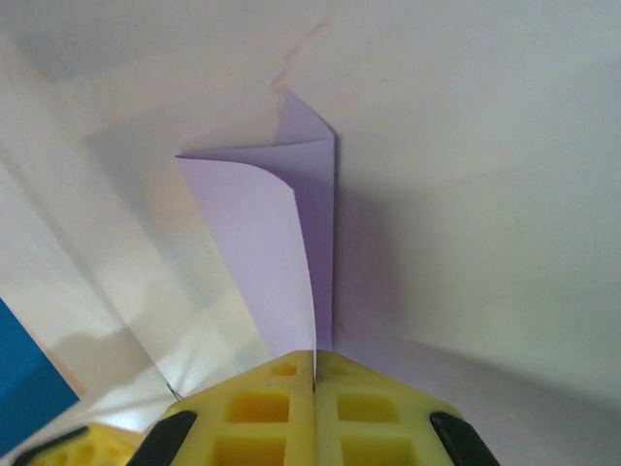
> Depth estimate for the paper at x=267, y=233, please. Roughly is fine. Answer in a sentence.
It's about 12 cm away.
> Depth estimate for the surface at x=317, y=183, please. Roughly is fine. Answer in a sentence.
It's about 9 cm away.
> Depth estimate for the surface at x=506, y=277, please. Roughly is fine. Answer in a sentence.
It's about 7 cm away.
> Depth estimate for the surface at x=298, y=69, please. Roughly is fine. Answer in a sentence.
It's about 8 cm away.
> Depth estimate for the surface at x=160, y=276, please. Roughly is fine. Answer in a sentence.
It's about 28 cm away.
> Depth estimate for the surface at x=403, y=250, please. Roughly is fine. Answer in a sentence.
It's about 9 cm away.
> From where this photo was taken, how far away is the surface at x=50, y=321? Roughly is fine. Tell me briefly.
Maybe 66 cm.
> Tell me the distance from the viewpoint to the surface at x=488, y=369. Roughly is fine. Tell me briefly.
9 cm or so.
